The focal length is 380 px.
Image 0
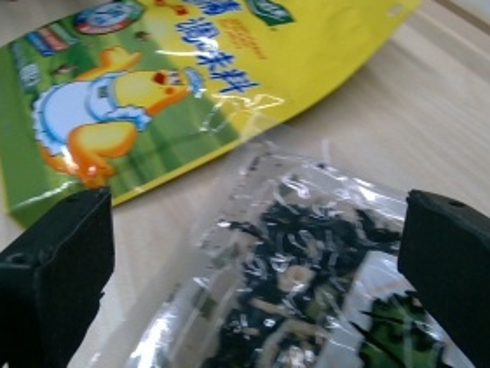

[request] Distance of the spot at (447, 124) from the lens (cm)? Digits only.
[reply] 18.2
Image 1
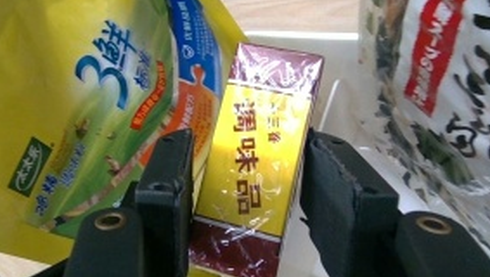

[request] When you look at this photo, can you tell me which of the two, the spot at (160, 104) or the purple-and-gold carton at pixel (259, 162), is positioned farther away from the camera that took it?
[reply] spot at (160, 104)
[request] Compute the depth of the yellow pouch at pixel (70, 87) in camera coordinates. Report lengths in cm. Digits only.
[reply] 12.2
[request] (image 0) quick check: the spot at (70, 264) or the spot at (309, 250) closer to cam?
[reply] spot at (70, 264)
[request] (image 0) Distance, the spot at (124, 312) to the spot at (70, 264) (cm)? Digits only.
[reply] 7.9
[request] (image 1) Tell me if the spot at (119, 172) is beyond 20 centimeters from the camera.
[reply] No
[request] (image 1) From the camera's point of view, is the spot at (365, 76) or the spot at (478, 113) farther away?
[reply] spot at (365, 76)
